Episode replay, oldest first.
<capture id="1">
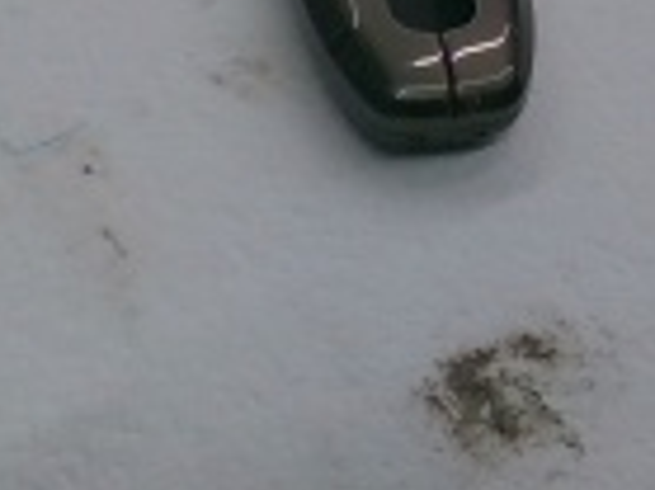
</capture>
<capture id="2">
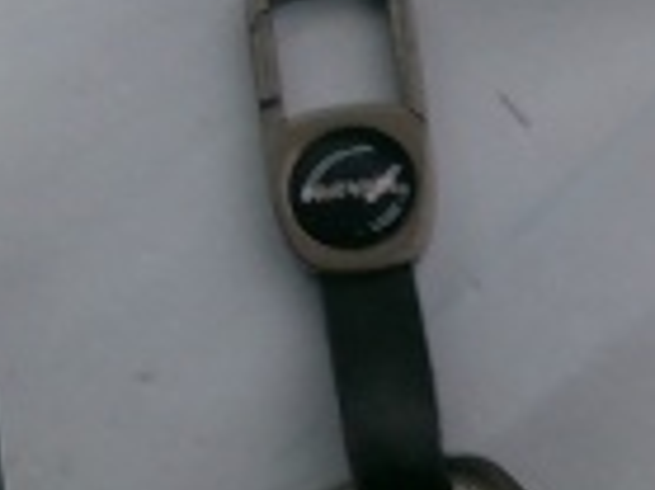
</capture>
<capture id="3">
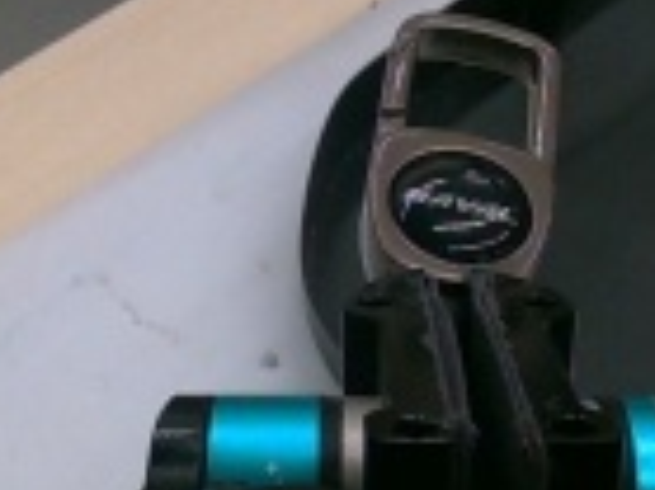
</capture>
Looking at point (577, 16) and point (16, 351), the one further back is point (577, 16).
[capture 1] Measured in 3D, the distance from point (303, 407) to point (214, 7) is 8 cm.
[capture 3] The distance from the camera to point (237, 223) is 33 cm.
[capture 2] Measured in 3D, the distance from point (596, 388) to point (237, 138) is 6 cm.
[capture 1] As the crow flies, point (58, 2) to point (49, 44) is 1 cm.
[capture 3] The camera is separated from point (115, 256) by 33 cm.
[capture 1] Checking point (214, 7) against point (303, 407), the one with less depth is point (303, 407).
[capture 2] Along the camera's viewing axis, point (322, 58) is 14 cm out.
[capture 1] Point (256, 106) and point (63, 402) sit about 6 cm from each other.
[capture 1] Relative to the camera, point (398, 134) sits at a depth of 17 cm.
